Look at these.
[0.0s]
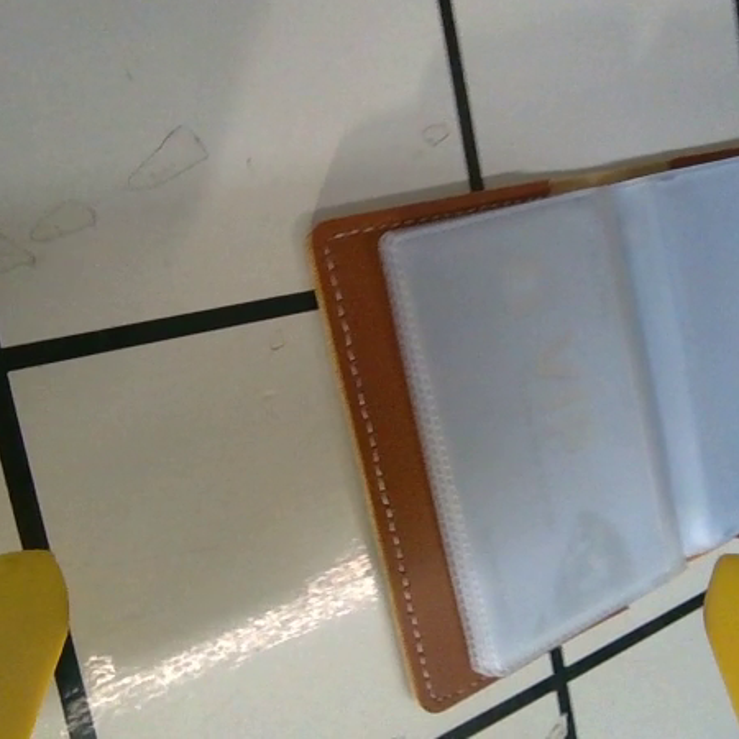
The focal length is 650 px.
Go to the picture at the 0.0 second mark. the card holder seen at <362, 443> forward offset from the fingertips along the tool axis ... 3.9 centimetres.
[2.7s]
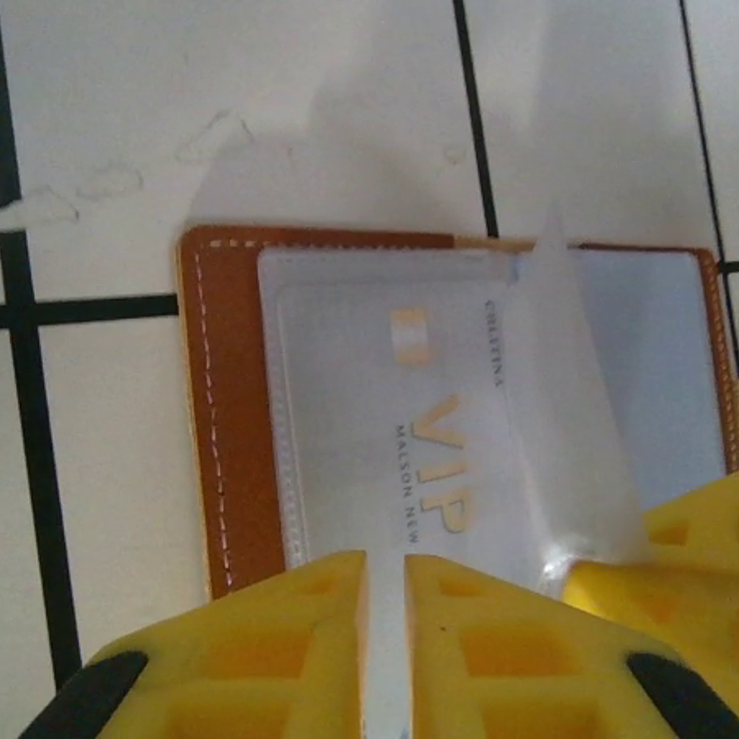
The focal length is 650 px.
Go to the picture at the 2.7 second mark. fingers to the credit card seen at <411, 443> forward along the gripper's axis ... 4.2 centimetres.
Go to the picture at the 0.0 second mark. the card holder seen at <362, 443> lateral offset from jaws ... Left 0.4 centimetres.
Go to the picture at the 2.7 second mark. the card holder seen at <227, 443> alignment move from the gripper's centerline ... Left 2.7 centimetres, up 0.8 centimetres.
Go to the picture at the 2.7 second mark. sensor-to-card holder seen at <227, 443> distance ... 11.2 centimetres.
